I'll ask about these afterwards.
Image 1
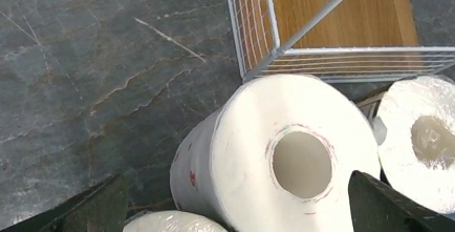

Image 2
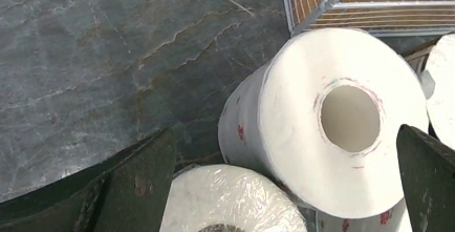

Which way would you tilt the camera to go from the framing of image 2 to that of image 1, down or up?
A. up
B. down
A
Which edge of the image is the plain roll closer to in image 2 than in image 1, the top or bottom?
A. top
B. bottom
A
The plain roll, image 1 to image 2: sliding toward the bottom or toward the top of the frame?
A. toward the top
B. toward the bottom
A
